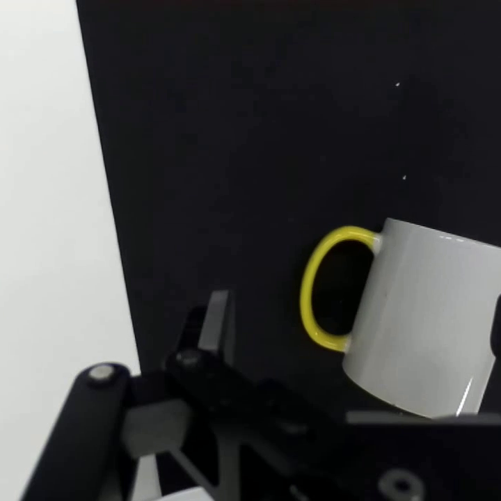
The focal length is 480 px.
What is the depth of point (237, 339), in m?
0.30
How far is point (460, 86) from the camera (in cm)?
30.4
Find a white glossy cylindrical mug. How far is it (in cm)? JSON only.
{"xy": [419, 359], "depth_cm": 25.2}
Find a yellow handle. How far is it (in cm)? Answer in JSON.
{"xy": [345, 234], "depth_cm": 28.2}
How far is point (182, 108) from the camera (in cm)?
26.0
